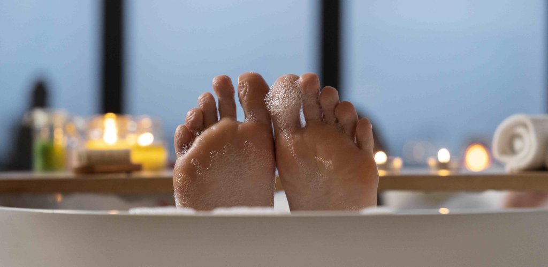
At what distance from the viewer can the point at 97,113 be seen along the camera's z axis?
299 cm

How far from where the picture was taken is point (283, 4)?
3.04 meters

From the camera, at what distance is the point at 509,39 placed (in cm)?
312

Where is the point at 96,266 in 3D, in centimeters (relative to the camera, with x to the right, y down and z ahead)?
(-13, 10, 42)

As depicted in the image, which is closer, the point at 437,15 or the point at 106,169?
the point at 106,169

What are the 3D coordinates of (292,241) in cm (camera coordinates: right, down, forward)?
(1, 8, 39)

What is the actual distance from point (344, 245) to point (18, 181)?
0.86m

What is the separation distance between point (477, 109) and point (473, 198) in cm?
224

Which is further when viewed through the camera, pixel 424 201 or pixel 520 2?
pixel 520 2

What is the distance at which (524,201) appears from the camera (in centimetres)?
95

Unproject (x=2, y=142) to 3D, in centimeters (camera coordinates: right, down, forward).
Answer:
(-137, 4, 279)

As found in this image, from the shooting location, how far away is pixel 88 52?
2971 mm

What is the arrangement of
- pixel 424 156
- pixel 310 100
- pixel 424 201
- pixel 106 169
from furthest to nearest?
1. pixel 424 156
2. pixel 106 169
3. pixel 424 201
4. pixel 310 100

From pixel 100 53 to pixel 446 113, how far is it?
6.25 feet

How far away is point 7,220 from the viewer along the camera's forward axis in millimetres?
457

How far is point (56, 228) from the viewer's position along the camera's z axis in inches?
16.8

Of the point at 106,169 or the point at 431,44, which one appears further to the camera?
the point at 431,44

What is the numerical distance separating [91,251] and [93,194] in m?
0.64

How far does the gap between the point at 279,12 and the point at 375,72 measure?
623mm

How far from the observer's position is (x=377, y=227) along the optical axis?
385 millimetres

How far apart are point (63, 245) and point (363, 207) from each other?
1.14 feet

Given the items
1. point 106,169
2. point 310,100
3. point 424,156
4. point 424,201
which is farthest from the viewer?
point 424,156

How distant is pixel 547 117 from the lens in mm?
1095
